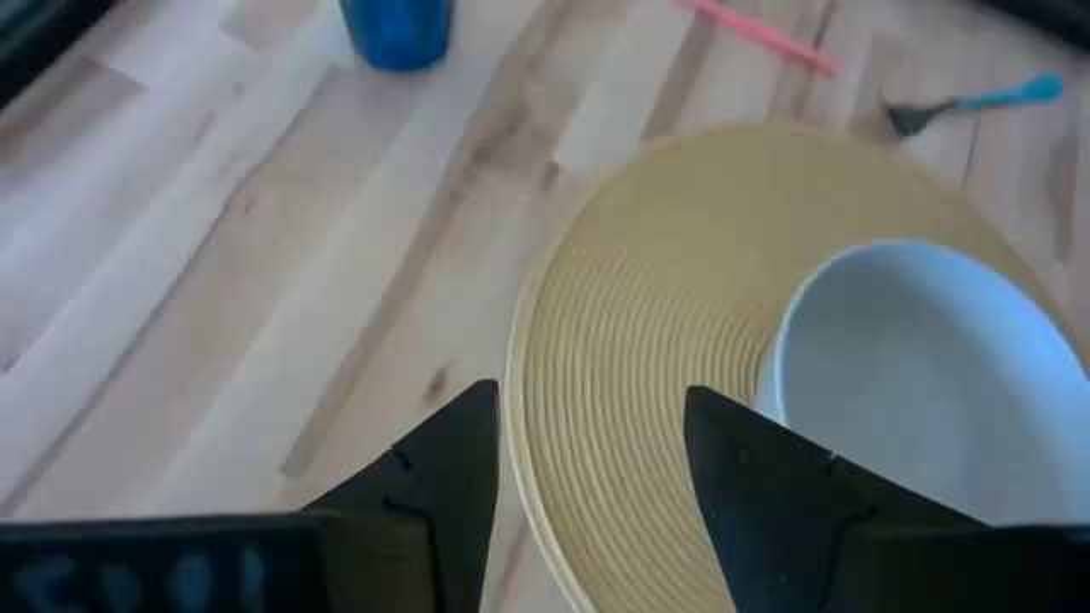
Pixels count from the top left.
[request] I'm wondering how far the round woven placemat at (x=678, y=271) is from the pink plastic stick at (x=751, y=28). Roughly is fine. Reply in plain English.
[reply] The round woven placemat at (x=678, y=271) lies at a distance from the pink plastic stick at (x=751, y=28) of about 216 mm.
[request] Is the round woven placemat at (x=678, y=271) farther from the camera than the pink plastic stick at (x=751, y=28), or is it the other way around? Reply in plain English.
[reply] Comparing the round woven placemat at (x=678, y=271) with the pink plastic stick at (x=751, y=28), the object at greater depth is the pink plastic stick.
